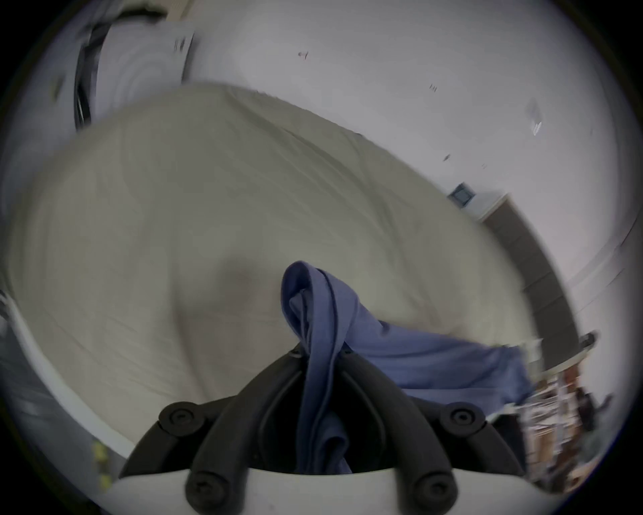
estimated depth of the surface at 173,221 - 19 centimeters
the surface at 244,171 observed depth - 29 centimeters
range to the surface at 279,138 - 41 centimeters
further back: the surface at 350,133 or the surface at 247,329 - The surface at 350,133
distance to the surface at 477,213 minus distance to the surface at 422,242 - 74 centimeters
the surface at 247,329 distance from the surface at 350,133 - 93 centimeters
